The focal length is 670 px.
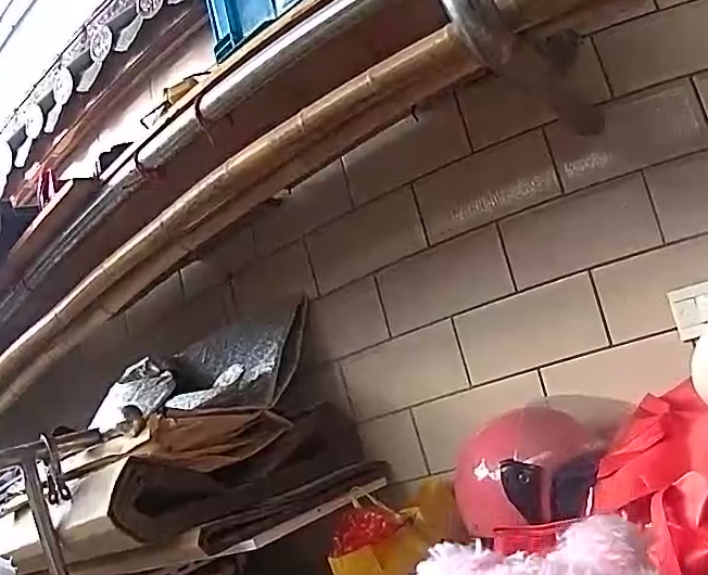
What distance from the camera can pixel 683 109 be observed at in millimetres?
996

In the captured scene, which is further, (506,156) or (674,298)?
(506,156)

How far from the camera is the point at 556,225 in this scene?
3.662 ft

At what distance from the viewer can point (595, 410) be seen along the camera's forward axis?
0.960m

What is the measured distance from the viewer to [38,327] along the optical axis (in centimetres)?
128.9

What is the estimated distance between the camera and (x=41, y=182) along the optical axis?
1.145 m

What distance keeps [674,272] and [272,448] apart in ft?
2.491

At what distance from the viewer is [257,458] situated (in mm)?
1158

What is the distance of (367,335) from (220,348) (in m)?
0.344

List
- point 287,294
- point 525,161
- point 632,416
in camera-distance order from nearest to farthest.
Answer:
point 632,416
point 525,161
point 287,294

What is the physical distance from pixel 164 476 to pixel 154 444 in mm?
66

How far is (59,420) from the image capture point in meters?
2.034

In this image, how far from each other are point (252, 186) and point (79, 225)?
36.4 cm

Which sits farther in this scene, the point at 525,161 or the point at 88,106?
the point at 88,106

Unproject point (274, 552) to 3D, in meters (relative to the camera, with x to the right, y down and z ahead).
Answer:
(-0.184, 0.539, 1.326)

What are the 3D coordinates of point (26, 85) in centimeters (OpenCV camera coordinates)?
(-134.7, -87.9, 240.0)

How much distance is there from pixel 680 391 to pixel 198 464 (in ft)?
2.482

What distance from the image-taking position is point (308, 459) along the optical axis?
1213mm

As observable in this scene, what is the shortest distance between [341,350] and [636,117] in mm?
723

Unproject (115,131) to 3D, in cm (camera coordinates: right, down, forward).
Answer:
(-71.2, -48.3, 186.2)

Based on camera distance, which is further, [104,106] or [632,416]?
[104,106]

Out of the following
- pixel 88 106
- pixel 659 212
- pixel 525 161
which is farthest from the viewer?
pixel 88 106

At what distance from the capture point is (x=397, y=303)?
129.4 centimetres
